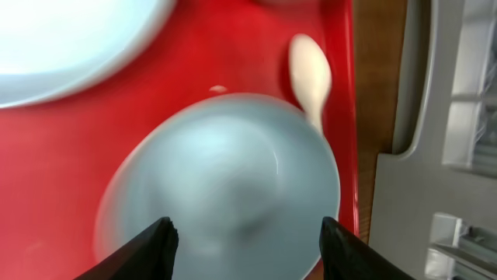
What move do the gripper fingers need, in their own frame, to reach the white spoon (m)?

Your fingertips get to the white spoon if you move the hand 0.044m to the right, 0.041m up and 0.114m forward.

Would you need to slide right to line up with the red tray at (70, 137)?

no

Compute the distance along the gripper's forward axis from the finger tips to the red tray. Report lengths in m.

In the gripper's forward direction, the gap from the tips to the red tray measures 0.051m.

Up or down in the image to point at the red tray?

Seen from the hand camera, aiming at the red tray calls for a shift up.

